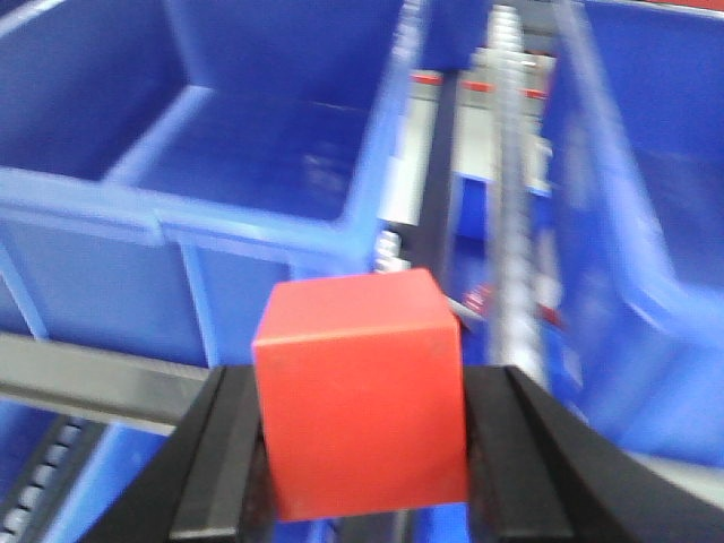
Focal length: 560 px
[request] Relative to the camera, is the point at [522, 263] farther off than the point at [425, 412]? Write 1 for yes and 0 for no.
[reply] 1
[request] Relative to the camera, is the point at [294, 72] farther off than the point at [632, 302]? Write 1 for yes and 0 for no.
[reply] 1
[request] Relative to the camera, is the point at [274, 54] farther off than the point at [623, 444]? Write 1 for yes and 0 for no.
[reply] 1
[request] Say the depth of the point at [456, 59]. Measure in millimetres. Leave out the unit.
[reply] 768
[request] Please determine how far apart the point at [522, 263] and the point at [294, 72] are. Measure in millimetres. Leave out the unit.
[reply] 380
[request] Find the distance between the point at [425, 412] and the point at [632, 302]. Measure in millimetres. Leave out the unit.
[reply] 265
